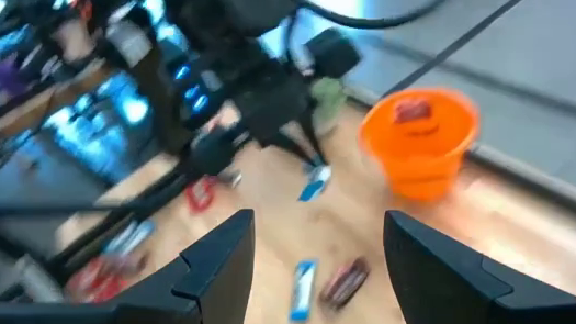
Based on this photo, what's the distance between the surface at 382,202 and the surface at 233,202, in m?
Just about 0.306 m.
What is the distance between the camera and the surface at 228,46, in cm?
30.5 cm, roughly.
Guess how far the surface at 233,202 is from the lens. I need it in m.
Around 0.746 m.
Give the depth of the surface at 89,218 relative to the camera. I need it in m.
I'd estimate 0.865 m.
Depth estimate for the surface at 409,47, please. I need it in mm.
Roughly 2363 mm from the viewpoint.
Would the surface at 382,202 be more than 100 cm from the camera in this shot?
No
